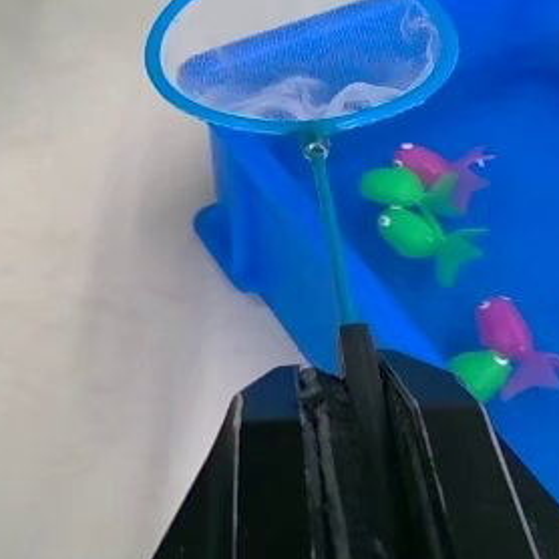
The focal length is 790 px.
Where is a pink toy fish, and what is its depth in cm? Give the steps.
Location: (501, 324)
Edges: (476, 318), (544, 387)
Apparent size = sqrt((544 - 476)^2 + (387 - 318)^2) = 97 px
Physical size: about 3.3 cm
Distance from the camera = focal length * physical size / apparent size = 790 * 3.3 / 97 = 26.9 cm
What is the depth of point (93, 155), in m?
0.336
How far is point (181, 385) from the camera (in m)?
0.277
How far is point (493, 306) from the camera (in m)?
0.263
